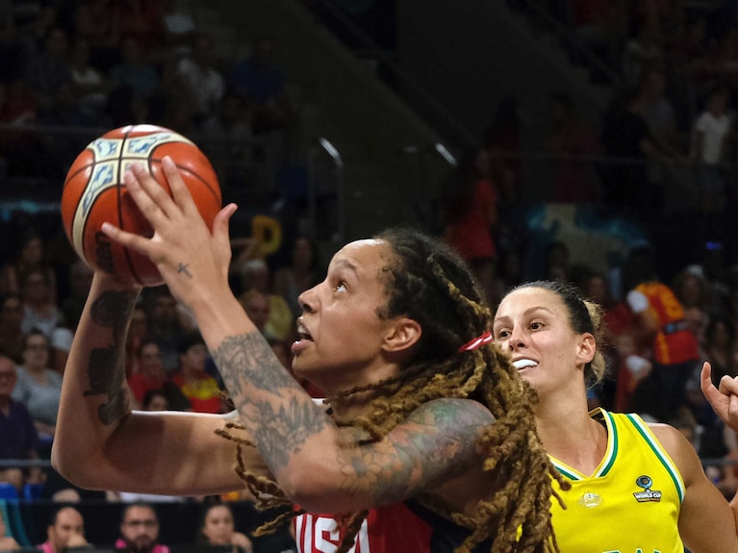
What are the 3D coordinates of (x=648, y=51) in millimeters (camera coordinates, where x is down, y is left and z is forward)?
(-2128, -2647, 21892)

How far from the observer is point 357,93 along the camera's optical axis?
2211 centimetres

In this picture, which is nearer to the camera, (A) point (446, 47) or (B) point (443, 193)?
(B) point (443, 193)

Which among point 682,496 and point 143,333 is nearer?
point 682,496

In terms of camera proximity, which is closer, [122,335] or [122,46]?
[122,335]

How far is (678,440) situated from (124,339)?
91.3 inches

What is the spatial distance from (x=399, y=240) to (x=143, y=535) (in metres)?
5.90

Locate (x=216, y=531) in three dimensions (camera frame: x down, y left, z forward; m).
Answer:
(1.21, 0.72, 10.96)

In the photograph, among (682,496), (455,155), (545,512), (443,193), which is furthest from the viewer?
(455,155)

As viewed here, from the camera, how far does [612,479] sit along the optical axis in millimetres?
6417

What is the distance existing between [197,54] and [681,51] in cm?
592

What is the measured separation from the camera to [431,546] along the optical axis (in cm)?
460

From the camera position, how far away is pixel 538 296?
671cm

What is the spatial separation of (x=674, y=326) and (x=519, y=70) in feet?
24.9

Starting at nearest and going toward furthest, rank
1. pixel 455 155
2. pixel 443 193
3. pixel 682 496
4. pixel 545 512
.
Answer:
pixel 545 512
pixel 682 496
pixel 443 193
pixel 455 155

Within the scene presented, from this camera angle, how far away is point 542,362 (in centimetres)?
658

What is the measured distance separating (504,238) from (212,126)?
8.03 feet

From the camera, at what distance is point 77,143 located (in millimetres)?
16435

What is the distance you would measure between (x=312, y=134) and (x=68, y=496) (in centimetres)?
1013

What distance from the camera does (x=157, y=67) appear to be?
18143 millimetres

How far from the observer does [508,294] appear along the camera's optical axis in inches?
269

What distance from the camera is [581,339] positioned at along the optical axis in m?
6.74

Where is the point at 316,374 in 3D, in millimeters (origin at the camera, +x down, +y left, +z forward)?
(200, 108, 4719)
